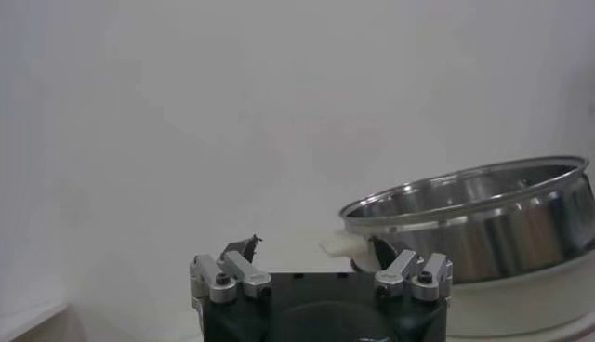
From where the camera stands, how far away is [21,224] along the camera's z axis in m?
0.671

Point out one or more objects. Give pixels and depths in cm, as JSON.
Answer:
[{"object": "steamer", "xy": [483, 217], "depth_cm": 27.1}]

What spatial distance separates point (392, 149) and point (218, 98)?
0.417m

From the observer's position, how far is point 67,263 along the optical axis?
68.3 centimetres

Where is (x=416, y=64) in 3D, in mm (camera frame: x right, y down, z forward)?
(276, -252, 714)

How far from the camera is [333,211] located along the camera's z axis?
71.3cm

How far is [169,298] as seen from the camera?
699mm

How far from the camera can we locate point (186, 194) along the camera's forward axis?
27.22 inches

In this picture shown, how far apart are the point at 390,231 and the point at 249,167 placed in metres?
0.438

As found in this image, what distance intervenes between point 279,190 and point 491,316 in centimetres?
48.8

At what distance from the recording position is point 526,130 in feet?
2.412

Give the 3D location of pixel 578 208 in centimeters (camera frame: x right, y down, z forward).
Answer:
(25.4, 3.3, 27.4)

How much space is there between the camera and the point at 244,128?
69.3cm

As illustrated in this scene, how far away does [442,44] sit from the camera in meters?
0.716

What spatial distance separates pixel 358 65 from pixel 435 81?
18.8cm
